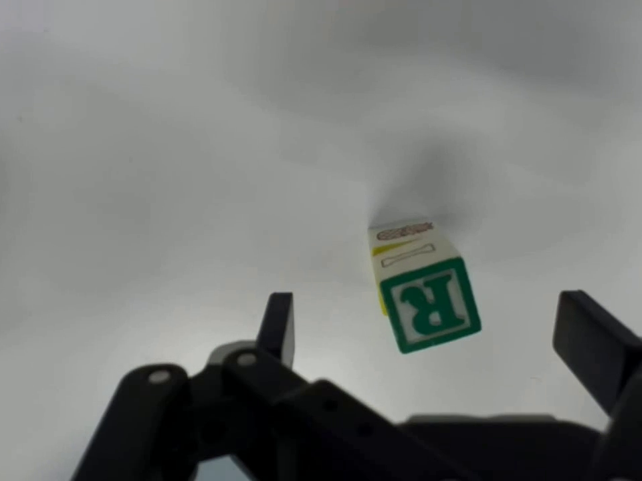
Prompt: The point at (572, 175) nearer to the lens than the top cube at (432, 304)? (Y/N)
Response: N

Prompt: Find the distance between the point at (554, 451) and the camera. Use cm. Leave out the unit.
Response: 8.6

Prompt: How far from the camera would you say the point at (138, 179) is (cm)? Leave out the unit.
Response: 22.3

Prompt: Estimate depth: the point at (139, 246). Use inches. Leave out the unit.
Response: 9.2

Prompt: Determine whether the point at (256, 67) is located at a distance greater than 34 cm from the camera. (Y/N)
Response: N

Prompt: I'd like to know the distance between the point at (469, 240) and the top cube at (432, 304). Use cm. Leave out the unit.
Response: 7.2

